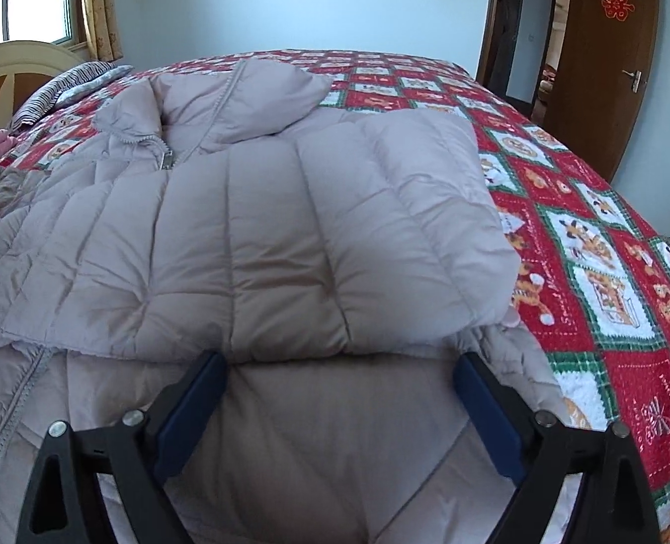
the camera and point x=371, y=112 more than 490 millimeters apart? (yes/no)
No.
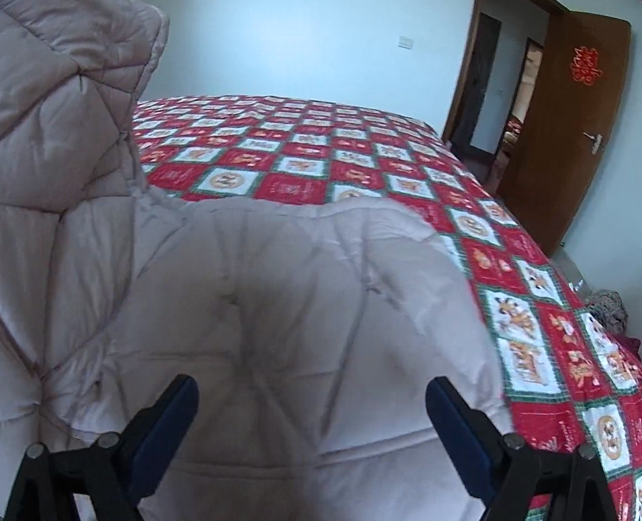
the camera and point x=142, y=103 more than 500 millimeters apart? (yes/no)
Yes.
